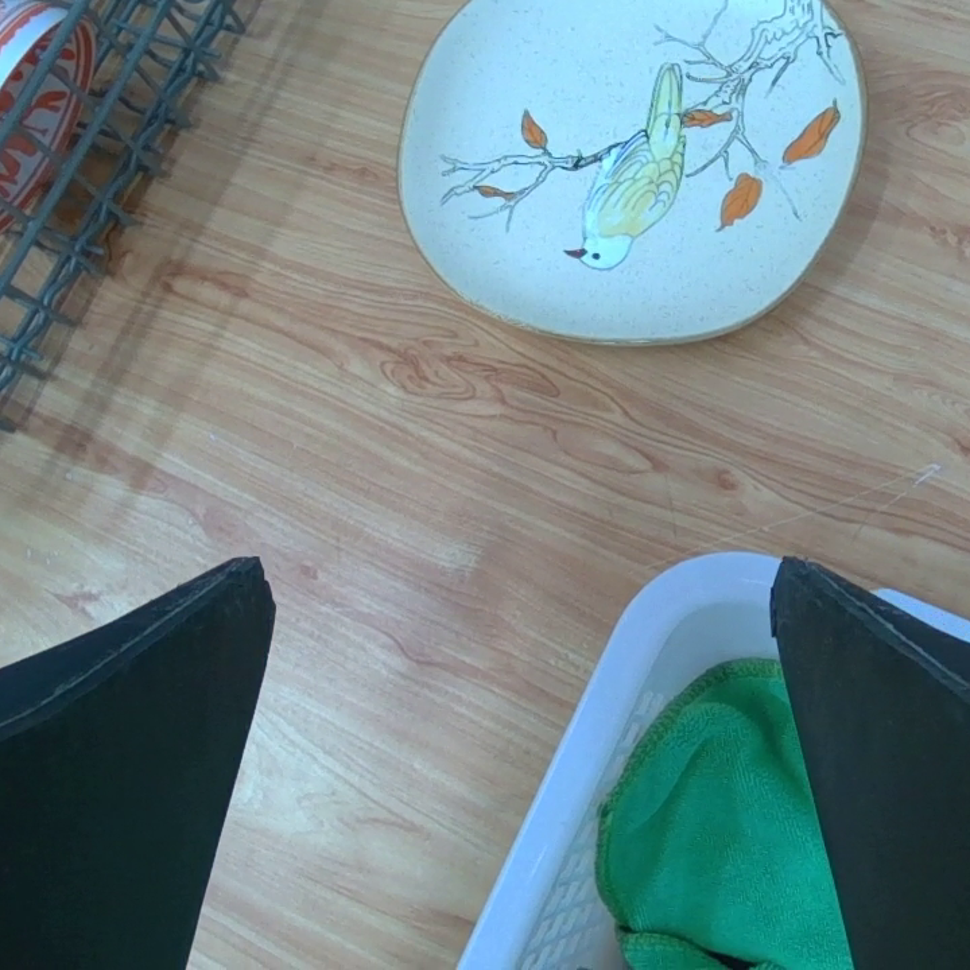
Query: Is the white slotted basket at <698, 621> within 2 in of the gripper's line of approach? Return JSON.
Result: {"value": false}
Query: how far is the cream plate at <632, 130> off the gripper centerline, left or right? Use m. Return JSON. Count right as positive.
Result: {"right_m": 0.05}
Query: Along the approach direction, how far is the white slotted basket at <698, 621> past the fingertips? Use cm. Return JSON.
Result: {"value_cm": 5}
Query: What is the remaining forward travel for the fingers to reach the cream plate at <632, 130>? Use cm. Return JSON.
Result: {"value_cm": 29}
